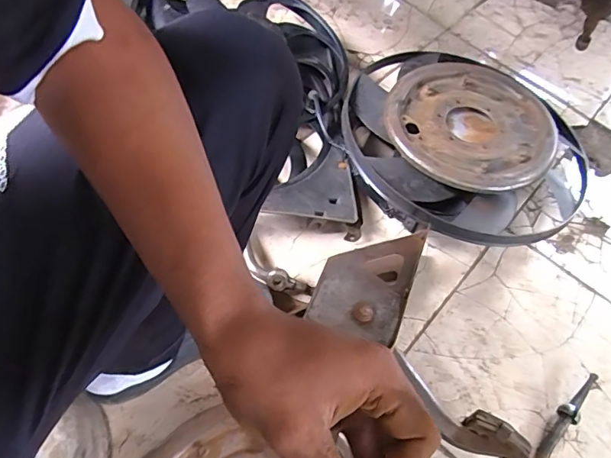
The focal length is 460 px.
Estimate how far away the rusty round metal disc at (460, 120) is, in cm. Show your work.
Endpoints: (385, 127), (556, 127)
Real span ≈ 30.1 cm
Apparent span = 556 − 385 = 171 px
Depth = focal length × real span / apparent span = 460 × 30.1 / 171 = 81.0 cm
